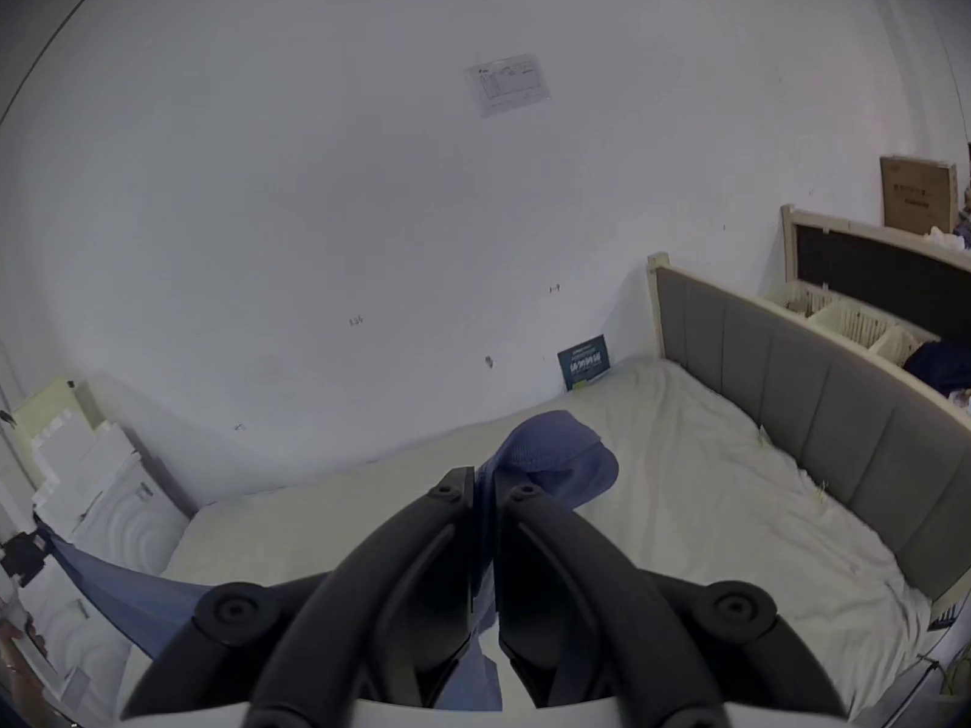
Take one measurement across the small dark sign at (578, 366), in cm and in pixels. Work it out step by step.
True span ≈ 17.4 cm
Edges: (562, 373), (607, 354)
Apparent span = √((607 - 562)² + (373 - 354)²) = 49 px
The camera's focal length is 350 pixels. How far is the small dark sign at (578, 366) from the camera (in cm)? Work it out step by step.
Depth = focal length × true span / apparent span = 350 × 17.4 / 49 = 124.3 cm
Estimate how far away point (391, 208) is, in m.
0.929
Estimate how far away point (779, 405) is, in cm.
54.7
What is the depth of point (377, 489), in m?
0.964
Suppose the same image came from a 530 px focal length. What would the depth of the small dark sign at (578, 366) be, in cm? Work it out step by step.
Depth = focal length × true span / apparent span = 530 × 17.4 / 49 = 188.2 cm
